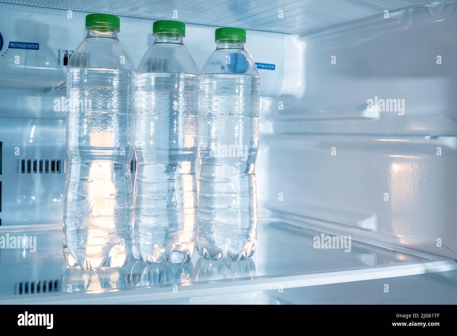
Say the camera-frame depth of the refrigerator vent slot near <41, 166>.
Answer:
About 907 millimeters.
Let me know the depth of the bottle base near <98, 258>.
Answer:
About 724 millimeters.
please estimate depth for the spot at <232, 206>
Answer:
About 804 millimeters.
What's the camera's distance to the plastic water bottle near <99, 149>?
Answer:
About 751 millimeters.
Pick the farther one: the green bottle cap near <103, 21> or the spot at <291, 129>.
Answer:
The spot at <291, 129>.
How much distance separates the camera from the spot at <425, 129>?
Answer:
About 821 millimeters.
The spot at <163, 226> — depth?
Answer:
About 750 millimeters.
